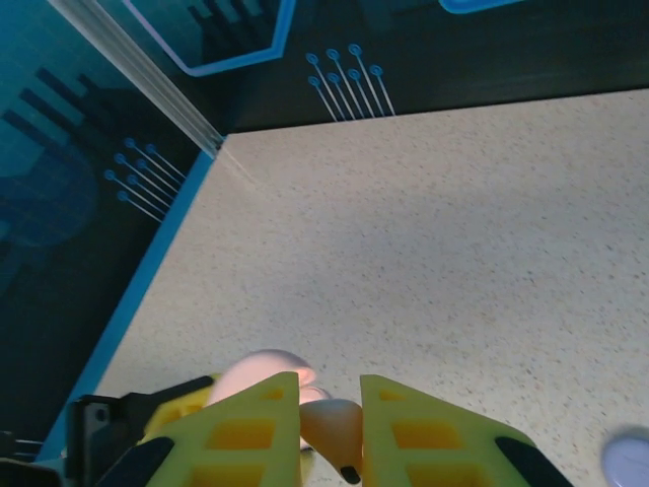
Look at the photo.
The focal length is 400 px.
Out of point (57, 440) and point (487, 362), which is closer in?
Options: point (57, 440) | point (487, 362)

point (487, 362)

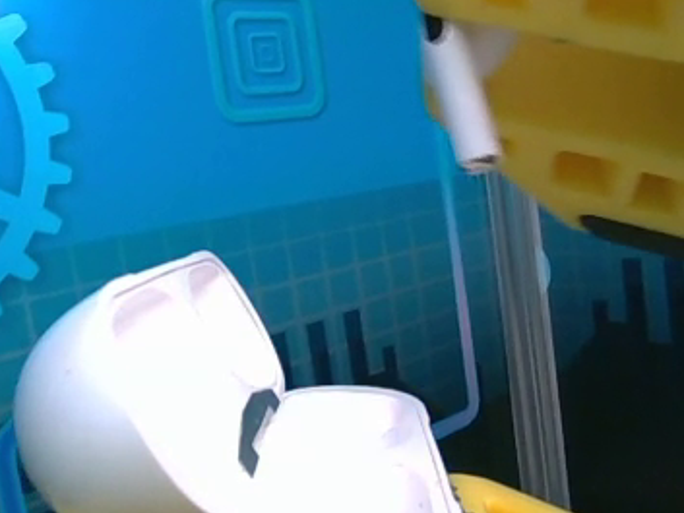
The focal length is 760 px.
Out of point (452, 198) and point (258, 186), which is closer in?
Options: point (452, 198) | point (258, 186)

point (258, 186)

